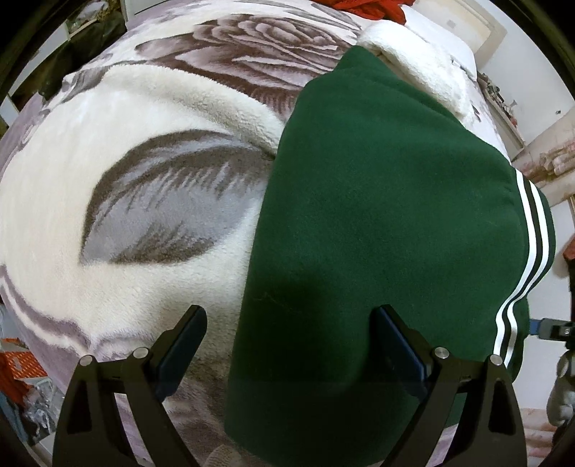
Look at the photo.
1. What's the camera's distance to pixel <179, 155>, in centimetres? A rough figure will do.
16
2. What's the range from the camera to the dark green garment located at <377, 215>, in centimetres? A rough figure will do.
13
3. Which one is closer to the lens, pixel <132, 254> or pixel <252, 375>, in this image?
pixel <252, 375>
